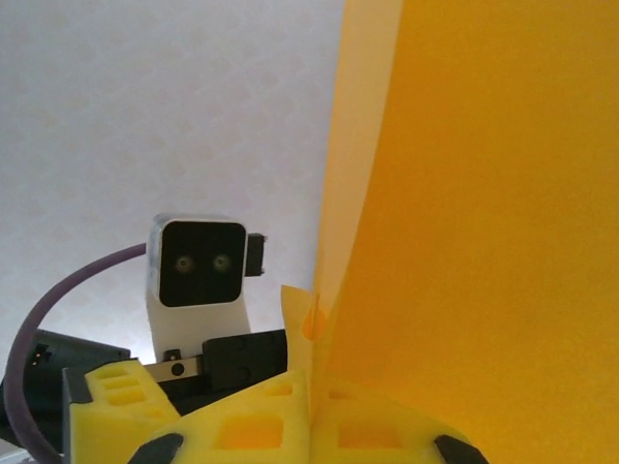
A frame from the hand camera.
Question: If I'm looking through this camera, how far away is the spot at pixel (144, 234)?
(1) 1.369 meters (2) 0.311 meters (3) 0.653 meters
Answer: 3

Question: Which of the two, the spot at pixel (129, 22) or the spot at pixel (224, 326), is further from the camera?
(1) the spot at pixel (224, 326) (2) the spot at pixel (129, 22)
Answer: 2

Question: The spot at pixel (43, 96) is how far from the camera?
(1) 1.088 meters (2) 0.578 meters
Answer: 2

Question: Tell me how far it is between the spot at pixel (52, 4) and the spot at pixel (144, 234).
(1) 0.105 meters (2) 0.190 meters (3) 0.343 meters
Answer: 3

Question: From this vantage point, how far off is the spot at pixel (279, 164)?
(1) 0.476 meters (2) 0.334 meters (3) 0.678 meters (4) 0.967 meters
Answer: 3

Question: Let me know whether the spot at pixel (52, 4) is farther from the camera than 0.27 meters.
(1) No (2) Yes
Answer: 2

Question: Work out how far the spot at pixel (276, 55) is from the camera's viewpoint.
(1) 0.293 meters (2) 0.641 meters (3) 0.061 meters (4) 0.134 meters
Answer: 2

